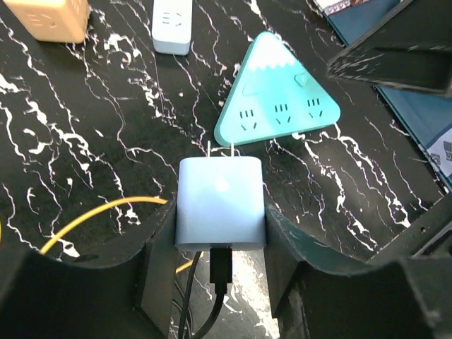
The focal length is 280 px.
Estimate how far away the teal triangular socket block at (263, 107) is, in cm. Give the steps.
Real size ≈ 13.1 cm
Edges: (222, 145), (306, 70)
Size in pixels = sqrt((306 - 222)^2 + (145 - 70)^2) = 113 px
Depth = focal length * real size / size in pixels = 280 * 13.1 / 113 = 32.5 cm
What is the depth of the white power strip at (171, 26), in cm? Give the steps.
Real size ≈ 4.4 cm
Edges: (152, 26), (190, 27)
Size in pixels = sqrt((190 - 152)^2 + (27 - 26)^2) = 38 px
Depth = focal length * real size / size in pixels = 280 * 4.4 / 38 = 32.4 cm
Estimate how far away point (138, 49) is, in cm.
32.9
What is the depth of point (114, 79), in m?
0.316
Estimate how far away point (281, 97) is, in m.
0.309
